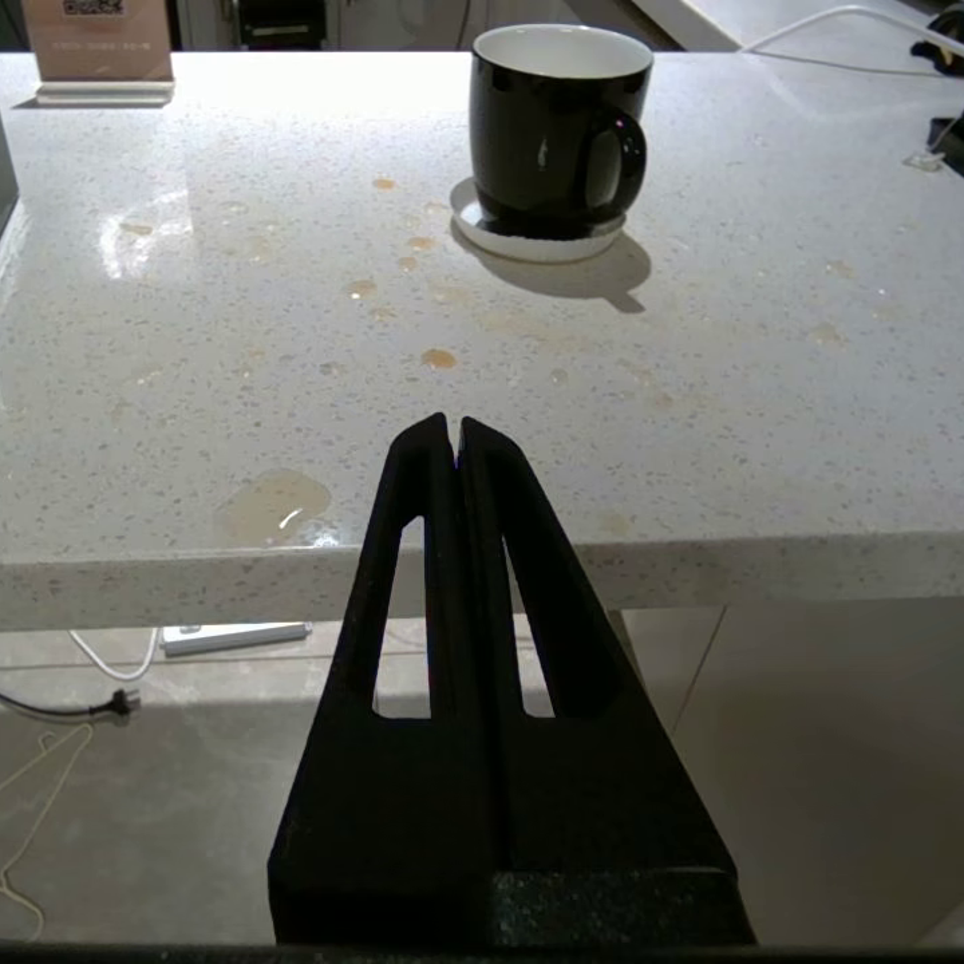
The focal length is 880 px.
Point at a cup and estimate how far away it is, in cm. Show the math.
Location: (556, 129)
Endpoints: (471, 128), (643, 135)
Apparent size = √((643 − 471)² + (135 − 128)²) = 172 px
Physical size ≈ 9.0 cm
Depth = focal length × physical size / apparent size = 880 × 9.0 / 172 = 46.0 cm
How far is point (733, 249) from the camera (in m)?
0.50
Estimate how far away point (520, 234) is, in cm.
48.1
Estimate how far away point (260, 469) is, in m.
0.35
